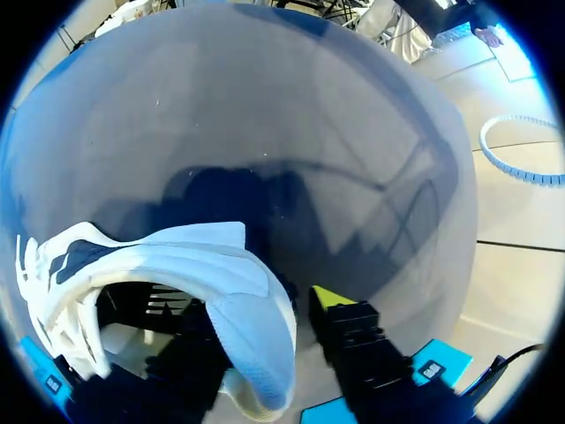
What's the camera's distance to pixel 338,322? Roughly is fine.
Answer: about 0.08 m
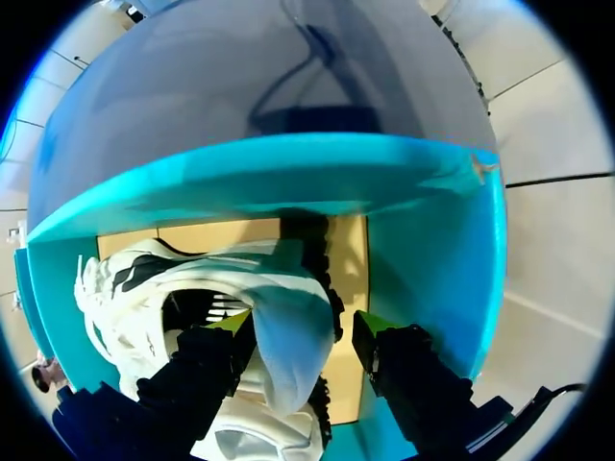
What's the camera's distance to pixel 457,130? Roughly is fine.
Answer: about 0.17 m
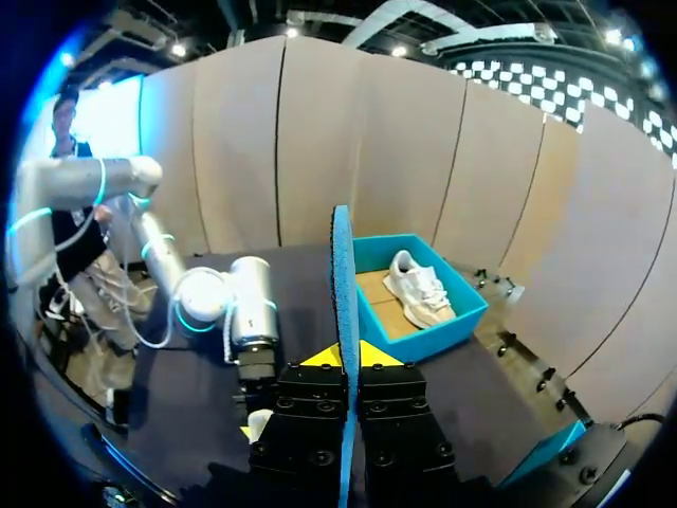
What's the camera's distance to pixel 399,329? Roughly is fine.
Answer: about 0.57 m
